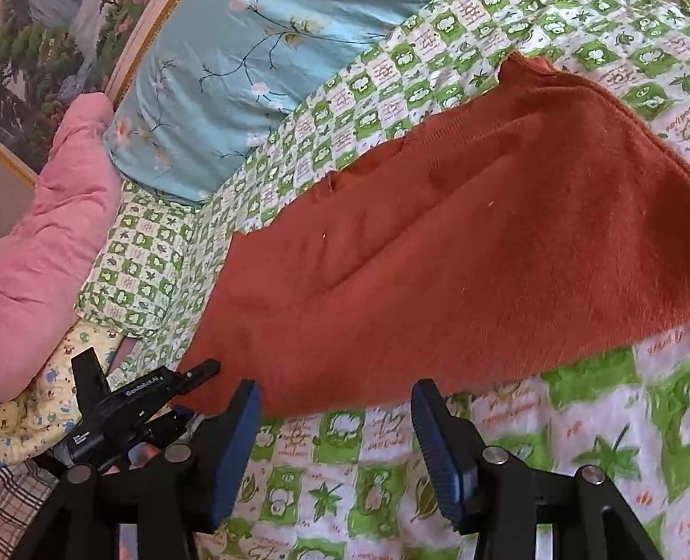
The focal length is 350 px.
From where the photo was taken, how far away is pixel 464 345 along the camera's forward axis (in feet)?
0.521

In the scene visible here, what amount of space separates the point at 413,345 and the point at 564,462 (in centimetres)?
10.5

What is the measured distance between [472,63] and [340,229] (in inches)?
10.01

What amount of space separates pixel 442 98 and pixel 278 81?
315mm

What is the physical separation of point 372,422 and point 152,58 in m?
0.739

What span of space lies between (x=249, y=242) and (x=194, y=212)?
43.1cm

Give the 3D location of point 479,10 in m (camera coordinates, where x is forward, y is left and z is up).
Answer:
(0.341, -0.181, 0.361)

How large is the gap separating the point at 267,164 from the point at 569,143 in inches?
20.85

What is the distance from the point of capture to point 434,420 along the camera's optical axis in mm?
94

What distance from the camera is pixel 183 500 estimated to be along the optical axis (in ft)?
0.205

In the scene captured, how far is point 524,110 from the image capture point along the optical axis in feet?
0.721

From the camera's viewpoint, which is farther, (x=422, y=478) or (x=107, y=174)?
(x=107, y=174)

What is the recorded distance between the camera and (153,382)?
26.0cm

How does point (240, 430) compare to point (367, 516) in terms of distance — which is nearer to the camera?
point (240, 430)

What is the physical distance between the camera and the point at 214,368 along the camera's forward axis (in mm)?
325

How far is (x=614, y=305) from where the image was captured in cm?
10.5

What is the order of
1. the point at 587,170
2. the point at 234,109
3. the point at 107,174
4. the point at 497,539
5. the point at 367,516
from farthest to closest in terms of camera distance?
the point at 107,174 → the point at 234,109 → the point at 367,516 → the point at 587,170 → the point at 497,539

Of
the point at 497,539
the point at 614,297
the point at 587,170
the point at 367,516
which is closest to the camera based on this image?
the point at 497,539

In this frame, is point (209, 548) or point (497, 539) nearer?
point (497, 539)

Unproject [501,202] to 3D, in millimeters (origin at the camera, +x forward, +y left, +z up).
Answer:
(186, -90, 45)

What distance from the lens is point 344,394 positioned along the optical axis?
0.216 metres

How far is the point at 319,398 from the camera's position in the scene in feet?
0.755

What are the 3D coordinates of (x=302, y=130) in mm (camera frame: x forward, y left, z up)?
(538, 68, 246)
